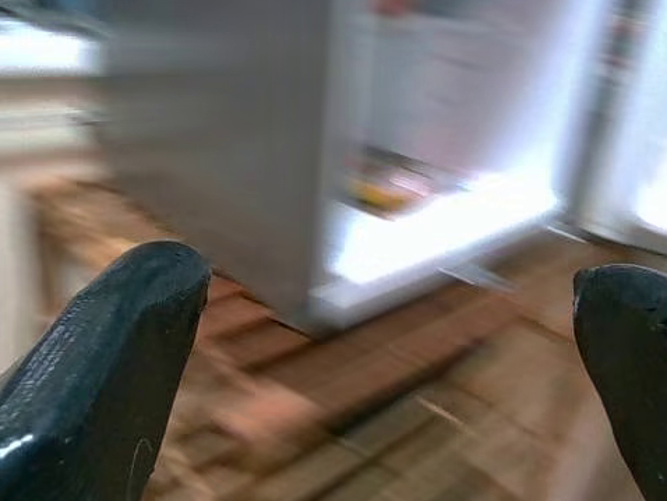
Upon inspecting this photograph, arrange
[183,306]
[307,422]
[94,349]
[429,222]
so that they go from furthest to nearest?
[429,222]
[307,422]
[183,306]
[94,349]

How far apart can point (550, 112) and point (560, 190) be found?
3.69 inches

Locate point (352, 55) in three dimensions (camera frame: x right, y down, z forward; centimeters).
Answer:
(1.2, -12.8, 36.5)

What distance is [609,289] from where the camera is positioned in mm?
89

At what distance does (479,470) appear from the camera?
80.0 cm

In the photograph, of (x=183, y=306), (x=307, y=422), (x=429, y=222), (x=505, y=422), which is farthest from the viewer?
(x=505, y=422)

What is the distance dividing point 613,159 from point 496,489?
50.2cm

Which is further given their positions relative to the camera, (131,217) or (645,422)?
(131,217)

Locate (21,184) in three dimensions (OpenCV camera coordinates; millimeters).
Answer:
(-366, -78, 667)

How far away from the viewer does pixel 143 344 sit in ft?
0.240

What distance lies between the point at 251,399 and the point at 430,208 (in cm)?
29.2

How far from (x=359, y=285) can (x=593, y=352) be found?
1.170 ft

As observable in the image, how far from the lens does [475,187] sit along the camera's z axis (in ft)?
2.203

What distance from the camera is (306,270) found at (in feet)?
1.465

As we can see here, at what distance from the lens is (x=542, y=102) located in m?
0.662

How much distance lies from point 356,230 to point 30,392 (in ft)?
1.597

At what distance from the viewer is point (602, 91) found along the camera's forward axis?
0.605 metres

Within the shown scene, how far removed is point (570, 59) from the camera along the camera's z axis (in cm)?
62.5

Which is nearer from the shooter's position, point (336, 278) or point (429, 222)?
point (336, 278)

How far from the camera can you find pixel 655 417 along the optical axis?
0.077 meters

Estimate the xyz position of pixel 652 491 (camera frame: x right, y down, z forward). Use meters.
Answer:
(0.045, 0.034, 0.079)

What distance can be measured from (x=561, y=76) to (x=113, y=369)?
675mm

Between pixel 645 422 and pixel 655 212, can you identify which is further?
pixel 655 212
